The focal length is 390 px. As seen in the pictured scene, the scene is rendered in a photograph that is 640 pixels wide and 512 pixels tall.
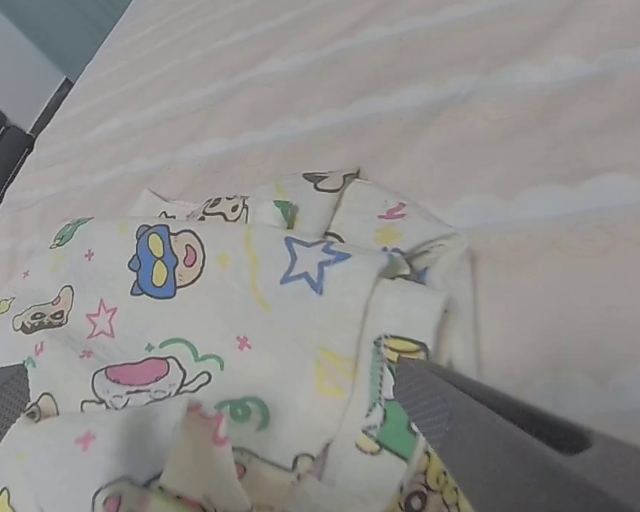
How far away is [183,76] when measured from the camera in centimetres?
34.7

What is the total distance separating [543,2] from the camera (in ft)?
0.68

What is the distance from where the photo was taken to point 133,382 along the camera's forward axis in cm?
16.3

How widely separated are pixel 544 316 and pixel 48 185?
0.47 metres

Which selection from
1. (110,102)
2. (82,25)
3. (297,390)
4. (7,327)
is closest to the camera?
(297,390)

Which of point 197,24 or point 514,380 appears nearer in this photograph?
point 514,380

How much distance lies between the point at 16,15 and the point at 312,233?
2292mm

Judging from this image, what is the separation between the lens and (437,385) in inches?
3.50

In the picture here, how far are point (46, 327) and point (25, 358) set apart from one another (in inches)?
0.88

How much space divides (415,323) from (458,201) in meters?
0.07

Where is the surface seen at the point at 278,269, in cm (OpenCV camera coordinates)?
(-1.6, 0.5, 15.2)

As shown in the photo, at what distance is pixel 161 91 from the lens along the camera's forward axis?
354mm

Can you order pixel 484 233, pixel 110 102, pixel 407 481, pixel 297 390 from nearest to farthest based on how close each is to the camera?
pixel 407 481, pixel 297 390, pixel 484 233, pixel 110 102

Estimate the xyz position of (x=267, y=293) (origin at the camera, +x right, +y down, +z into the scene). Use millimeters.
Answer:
(-20, 15, 153)

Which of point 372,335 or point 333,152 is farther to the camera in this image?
point 333,152

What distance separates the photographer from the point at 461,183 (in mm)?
182

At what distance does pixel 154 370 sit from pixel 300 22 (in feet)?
0.98

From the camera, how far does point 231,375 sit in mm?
156

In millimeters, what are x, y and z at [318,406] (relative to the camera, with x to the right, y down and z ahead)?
(1, 54, 142)

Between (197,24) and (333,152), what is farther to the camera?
(197,24)

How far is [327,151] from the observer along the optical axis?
222 mm

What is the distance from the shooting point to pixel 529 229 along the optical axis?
0.16 m

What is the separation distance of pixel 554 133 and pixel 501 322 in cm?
9.2
